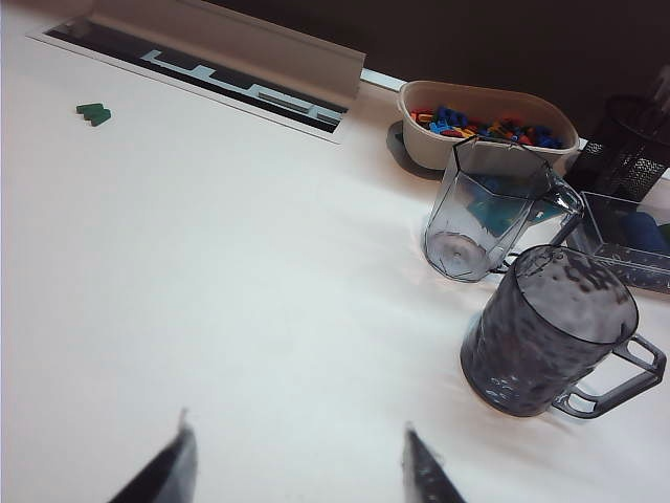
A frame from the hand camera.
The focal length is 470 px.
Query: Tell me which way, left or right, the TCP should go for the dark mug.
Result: right
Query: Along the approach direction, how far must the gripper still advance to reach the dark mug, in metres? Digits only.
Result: 0.209
